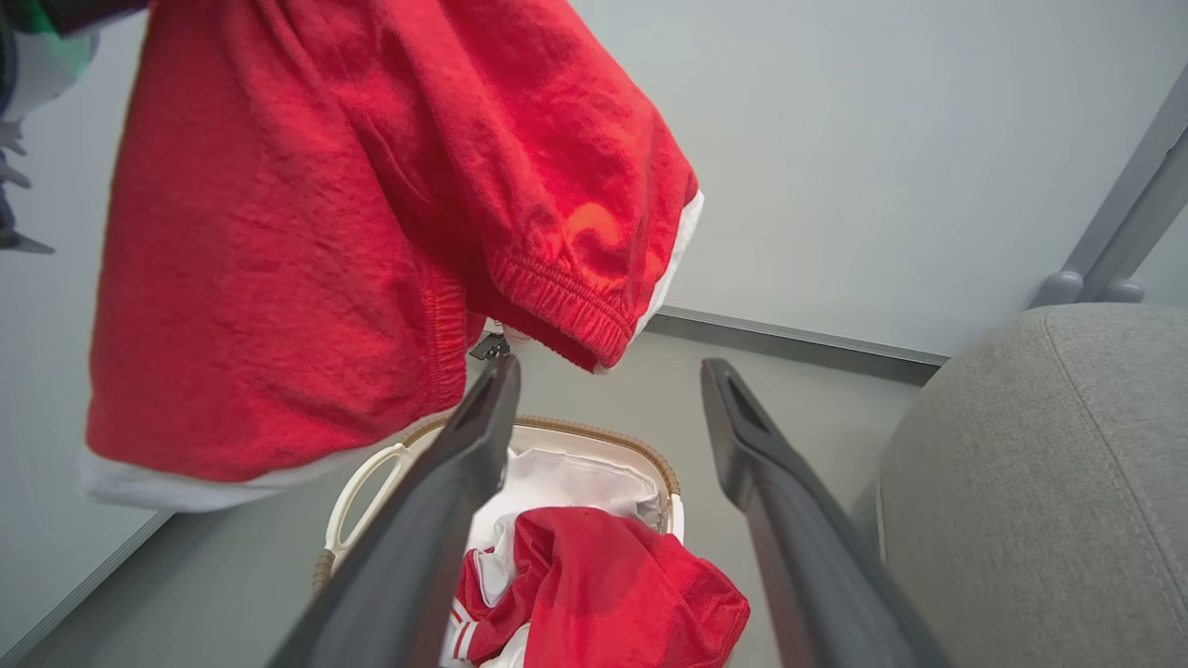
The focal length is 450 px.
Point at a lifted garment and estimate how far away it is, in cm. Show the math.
Position in the image: (325, 231)
Edge pixels: (104, 255), (680, 255)
Span in the image = 680 - 104 = 576 px
Physical span ~ 18.3 cm
Distance = focal length * physical span / span in the image = 450 * 18.3 / 576 = 14.3 cm
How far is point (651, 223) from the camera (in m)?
0.179
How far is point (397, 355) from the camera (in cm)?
15.4
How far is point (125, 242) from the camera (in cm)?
11.6
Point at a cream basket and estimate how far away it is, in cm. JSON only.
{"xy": [641, 452], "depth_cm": 45.5}
